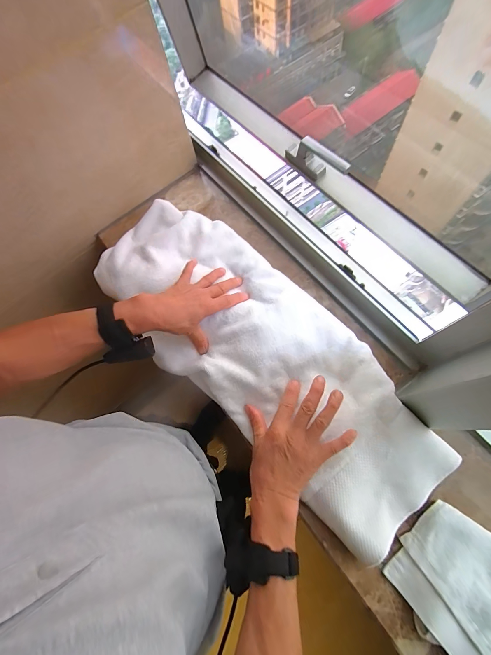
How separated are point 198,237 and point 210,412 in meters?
0.891

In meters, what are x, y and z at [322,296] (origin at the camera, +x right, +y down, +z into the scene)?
(0.145, -0.059, 0.540)

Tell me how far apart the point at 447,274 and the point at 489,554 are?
0.396m

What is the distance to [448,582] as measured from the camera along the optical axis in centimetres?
35.6

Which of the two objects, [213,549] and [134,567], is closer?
[134,567]

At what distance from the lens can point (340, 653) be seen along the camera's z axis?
937 mm

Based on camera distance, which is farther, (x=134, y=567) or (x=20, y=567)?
(x=134, y=567)

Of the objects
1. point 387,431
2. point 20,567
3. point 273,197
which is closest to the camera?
point 20,567

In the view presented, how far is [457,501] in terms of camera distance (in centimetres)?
40.1

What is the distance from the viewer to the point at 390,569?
383 mm

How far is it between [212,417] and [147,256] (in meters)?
0.888

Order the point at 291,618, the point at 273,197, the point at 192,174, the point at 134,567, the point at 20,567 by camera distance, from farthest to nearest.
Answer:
the point at 192,174
the point at 273,197
the point at 291,618
the point at 134,567
the point at 20,567

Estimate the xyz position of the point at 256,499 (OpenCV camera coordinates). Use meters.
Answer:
(0.013, 0.219, 0.364)

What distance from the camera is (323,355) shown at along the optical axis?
1.487 feet

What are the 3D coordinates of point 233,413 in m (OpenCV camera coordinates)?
(-0.019, 0.137, 0.455)

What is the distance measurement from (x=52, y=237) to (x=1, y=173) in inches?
5.36

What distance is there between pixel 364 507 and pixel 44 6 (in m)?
0.750

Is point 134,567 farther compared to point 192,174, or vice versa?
point 192,174

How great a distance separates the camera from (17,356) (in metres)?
0.337

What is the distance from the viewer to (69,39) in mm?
390

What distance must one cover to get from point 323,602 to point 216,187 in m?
1.409

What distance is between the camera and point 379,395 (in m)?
0.411

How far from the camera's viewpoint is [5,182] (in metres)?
0.452
